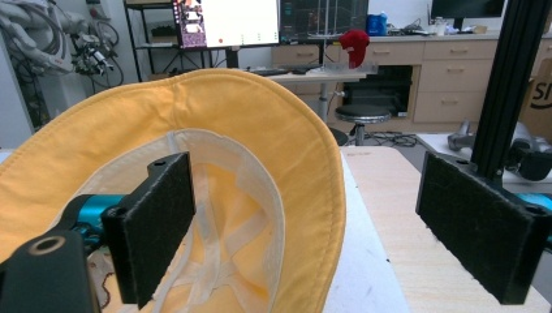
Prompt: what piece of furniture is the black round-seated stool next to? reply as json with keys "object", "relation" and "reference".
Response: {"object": "black stool", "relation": "next to", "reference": "desk"}

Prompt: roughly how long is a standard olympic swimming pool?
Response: 50 metres

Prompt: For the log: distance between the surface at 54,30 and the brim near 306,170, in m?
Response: The distance is about 3.30 m.

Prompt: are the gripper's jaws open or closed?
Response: they're open, with a wide gap between the two black pads.

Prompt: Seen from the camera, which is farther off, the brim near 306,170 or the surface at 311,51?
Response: It would be the surface at 311,51.

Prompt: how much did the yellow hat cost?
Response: i can't tell its price from the photo.

